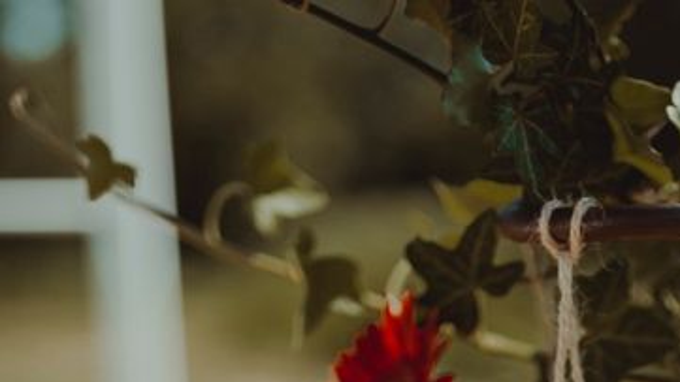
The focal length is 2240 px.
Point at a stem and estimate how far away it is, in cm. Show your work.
Pixel: (144, 206)
Endpoints: (8, 108), (298, 281)
Apparent size = √((298 − 8)² + (281 − 108)²) = 338 px
Real size ≈ 13.6 cm
Distance from the camera = focal length × real size / apparent size = 2240 × 13.6 / 338 = 90.1 cm
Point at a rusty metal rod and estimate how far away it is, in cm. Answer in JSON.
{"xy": [647, 224], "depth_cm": 70.8}
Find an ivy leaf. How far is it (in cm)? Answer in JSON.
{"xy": [618, 334], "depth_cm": 80.4}
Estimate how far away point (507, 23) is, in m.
0.729
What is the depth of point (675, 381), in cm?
85.0
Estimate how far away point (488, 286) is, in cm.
81.8
